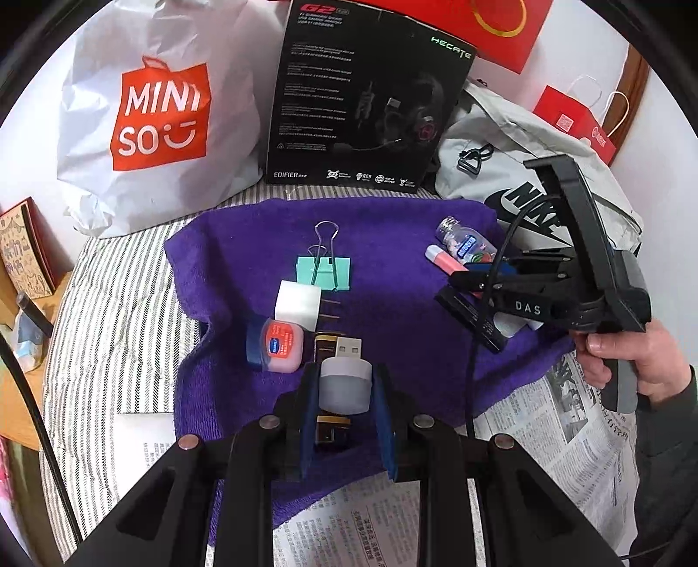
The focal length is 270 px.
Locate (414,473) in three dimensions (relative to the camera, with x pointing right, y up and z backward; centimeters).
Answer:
(2.0, -4.9, -6.4)

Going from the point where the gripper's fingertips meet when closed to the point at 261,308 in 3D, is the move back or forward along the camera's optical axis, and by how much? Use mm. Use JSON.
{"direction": "forward", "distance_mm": 59}

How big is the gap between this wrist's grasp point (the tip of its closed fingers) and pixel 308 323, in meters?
0.054

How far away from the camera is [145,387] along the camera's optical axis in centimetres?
14.0

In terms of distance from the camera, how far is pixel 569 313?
122mm

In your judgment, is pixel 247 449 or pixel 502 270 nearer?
pixel 247 449

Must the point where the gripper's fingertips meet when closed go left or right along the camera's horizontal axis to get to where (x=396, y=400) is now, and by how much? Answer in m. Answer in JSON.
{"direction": "right", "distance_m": 0.018}

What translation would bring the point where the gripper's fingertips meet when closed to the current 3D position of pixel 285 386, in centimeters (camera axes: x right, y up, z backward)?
(-3.7, -1.8, -2.9)

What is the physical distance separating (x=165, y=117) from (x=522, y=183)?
393 millimetres

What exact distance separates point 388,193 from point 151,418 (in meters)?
0.354

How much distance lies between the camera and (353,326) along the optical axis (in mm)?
198

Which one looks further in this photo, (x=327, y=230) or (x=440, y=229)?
(x=440, y=229)

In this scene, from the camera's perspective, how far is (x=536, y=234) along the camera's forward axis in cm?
29.3

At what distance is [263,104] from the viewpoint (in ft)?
0.700

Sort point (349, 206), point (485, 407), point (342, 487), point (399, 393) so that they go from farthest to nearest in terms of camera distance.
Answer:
1. point (349, 206)
2. point (485, 407)
3. point (342, 487)
4. point (399, 393)

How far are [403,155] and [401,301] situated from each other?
0.200m

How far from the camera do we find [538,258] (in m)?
0.191

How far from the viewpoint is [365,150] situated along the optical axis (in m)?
0.281

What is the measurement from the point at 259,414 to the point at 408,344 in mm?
120

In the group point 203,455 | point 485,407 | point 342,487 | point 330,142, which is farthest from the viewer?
point 330,142

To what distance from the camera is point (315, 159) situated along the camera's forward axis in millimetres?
278

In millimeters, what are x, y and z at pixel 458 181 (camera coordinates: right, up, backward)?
(157, 170, -322)

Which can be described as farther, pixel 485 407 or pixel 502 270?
pixel 502 270

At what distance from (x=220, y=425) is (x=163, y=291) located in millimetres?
135

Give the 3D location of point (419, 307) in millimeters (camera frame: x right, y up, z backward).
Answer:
(64, -4, -223)

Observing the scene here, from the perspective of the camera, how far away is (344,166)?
0.295m

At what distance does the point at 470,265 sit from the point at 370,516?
23.0cm
